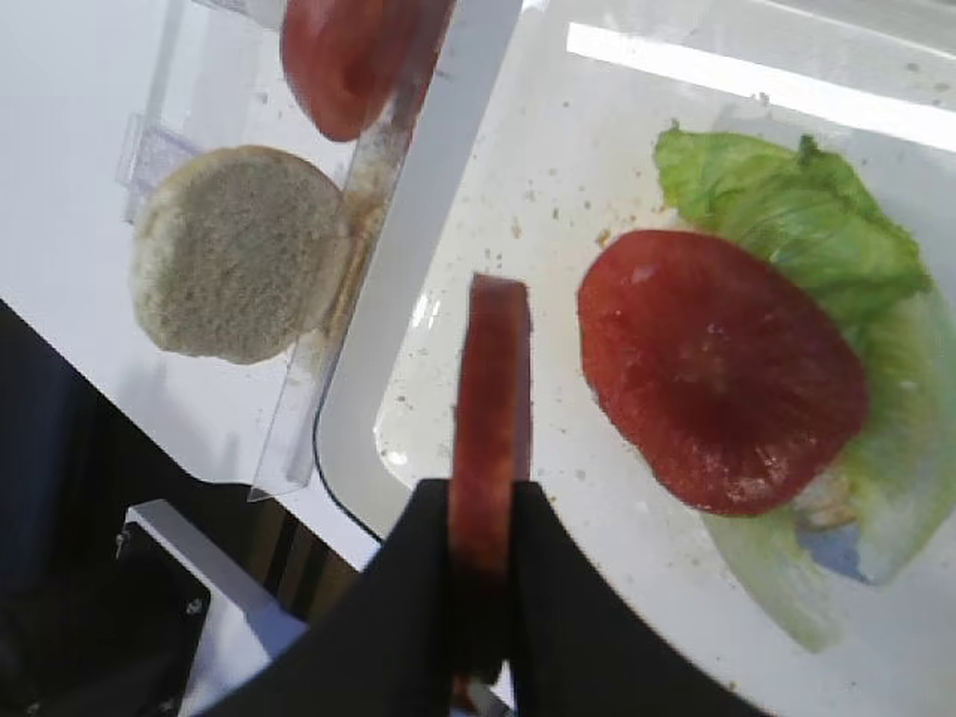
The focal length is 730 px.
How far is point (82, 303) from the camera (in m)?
0.42
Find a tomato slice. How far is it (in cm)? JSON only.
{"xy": [720, 392], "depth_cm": 18.6}
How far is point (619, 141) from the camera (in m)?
0.23
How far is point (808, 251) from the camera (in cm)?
17.7
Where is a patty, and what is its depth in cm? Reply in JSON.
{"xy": [492, 392], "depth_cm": 10.0}
